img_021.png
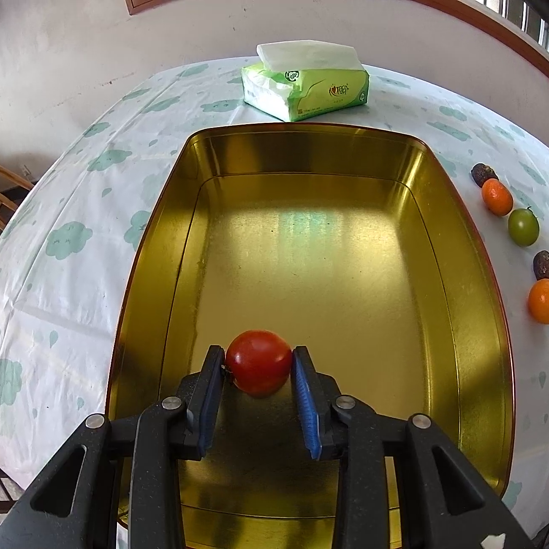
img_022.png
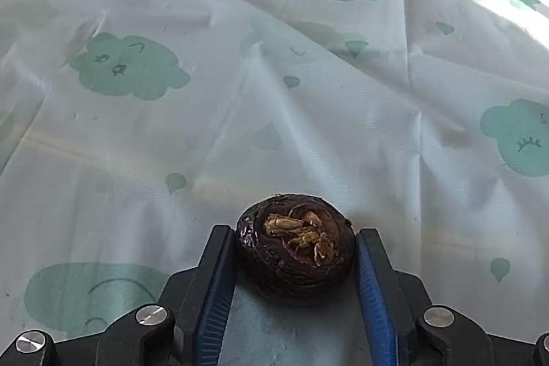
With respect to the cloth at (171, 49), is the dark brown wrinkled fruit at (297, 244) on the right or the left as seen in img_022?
right

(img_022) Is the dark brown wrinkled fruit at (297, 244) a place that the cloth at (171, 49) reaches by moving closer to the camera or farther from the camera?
closer

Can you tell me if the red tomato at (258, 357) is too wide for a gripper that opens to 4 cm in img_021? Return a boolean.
false

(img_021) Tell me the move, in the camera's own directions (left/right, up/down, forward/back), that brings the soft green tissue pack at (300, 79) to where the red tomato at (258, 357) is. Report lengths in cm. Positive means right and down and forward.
-4.4, +24.3, -9.4

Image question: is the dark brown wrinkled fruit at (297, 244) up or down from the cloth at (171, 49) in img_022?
down

